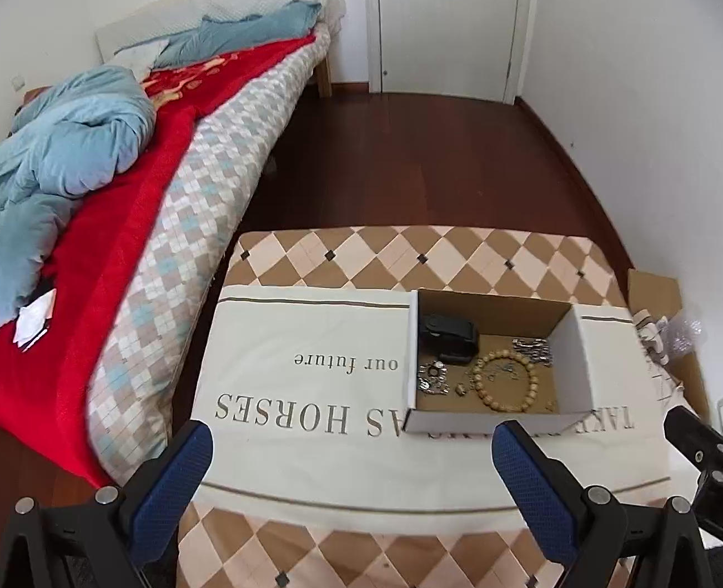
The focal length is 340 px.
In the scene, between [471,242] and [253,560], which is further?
[471,242]

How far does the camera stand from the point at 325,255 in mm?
447

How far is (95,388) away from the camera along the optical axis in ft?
0.993

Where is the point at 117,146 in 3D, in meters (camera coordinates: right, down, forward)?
(-0.445, -0.286, 0.469)

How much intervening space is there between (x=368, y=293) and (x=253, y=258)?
16.8 centimetres

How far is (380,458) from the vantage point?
0.964 feet

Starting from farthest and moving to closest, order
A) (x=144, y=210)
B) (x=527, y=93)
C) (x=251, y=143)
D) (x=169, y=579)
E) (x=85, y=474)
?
1. (x=527, y=93)
2. (x=251, y=143)
3. (x=144, y=210)
4. (x=85, y=474)
5. (x=169, y=579)

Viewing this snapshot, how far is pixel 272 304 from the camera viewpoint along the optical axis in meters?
0.403

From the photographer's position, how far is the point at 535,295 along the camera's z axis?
0.400 m

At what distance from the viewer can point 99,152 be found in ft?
1.472

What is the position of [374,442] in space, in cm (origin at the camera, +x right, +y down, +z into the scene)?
(1.3, 14.1, 30.4)

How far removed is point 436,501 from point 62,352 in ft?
1.544

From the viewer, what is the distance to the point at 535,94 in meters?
1.559

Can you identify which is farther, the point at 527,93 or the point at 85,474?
the point at 527,93

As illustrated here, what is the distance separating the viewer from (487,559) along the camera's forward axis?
227 millimetres

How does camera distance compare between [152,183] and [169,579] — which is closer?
[169,579]

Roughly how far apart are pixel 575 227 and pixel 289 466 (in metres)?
1.323

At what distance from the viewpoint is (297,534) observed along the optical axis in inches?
9.83

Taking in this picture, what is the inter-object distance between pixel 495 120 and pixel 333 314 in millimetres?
1812

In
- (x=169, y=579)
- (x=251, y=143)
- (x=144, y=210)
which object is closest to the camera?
(x=169, y=579)

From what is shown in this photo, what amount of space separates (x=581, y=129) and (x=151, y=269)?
65.32 inches

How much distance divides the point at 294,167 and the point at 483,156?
2.771ft

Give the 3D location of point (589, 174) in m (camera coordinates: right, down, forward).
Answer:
(0.983, -0.538, 1.171)
